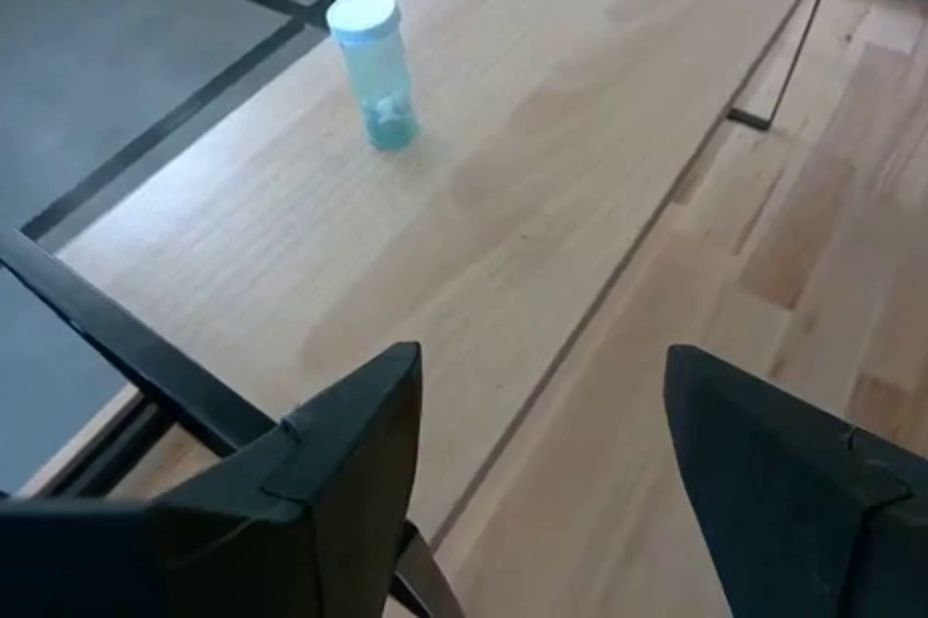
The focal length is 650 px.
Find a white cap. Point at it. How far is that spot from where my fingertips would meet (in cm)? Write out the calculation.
Where the fingertips would meet: pixel (556, 377), depth ≈ 11.0 cm
White cap: pixel (365, 9), depth ≈ 24.1 cm
Ahead = object depth − fingertip depth = 24.1 − 11.0 = 13.1 cm
Right of the fingertips ≈ -5.9 cm
Down from the fingertips ≈ -11.4 cm
Distance = √(ahead² + right² + down²) = √(13.1² + (-5.9)² + (-11.4)²) = 18.3 cm
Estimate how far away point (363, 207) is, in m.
0.267
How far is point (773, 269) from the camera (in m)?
0.411
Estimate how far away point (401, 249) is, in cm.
25.3
